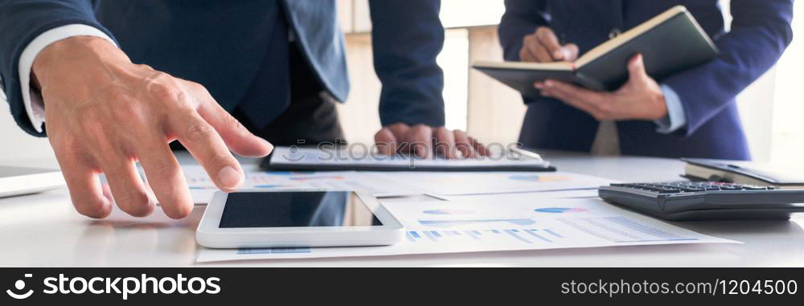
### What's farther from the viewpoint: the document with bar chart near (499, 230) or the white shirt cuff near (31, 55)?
white shirt cuff

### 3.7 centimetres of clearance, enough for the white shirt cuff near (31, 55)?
no

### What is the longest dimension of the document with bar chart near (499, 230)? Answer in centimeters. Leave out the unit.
30.7

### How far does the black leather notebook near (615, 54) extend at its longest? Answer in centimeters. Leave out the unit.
28.5

